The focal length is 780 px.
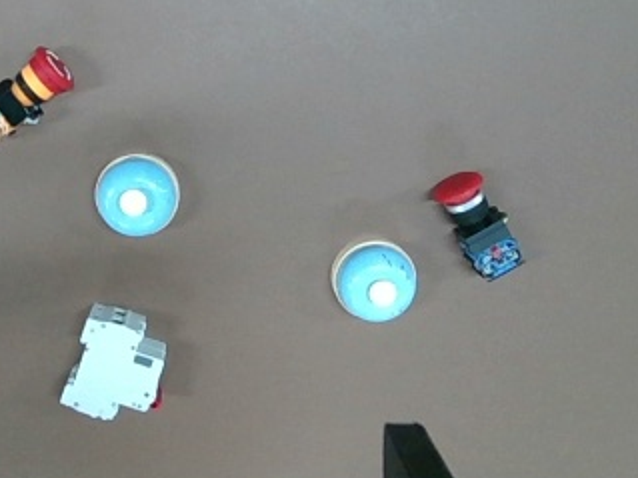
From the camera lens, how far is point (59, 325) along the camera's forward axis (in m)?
0.61

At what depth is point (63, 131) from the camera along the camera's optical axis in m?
0.57

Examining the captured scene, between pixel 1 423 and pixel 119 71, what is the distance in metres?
0.30

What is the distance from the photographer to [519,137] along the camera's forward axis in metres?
0.62

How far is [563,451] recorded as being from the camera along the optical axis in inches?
27.16

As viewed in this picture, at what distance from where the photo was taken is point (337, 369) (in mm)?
647

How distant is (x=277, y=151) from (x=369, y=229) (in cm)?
9.5

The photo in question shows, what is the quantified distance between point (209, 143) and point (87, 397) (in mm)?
215

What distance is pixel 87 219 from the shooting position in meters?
0.59

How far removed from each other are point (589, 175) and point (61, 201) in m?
0.41

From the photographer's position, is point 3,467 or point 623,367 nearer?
point 3,467

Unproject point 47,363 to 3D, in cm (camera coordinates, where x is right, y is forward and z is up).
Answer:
(-21.9, 61.2, -10.1)

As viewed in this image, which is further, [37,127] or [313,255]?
[313,255]

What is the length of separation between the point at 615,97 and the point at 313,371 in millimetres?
316

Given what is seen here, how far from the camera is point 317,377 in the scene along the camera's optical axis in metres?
0.65

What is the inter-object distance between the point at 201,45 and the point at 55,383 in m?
0.30

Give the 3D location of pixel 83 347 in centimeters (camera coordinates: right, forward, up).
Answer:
(-19.0, 61.3, -8.7)

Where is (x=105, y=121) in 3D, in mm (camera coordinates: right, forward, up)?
(-163, 570, 89)

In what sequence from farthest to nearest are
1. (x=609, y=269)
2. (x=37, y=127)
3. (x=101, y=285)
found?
(x=609, y=269) → (x=101, y=285) → (x=37, y=127)

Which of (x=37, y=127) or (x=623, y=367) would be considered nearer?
(x=37, y=127)

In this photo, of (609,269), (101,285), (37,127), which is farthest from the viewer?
(609,269)

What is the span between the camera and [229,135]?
0.59m

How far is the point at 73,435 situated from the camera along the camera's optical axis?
2.071 feet
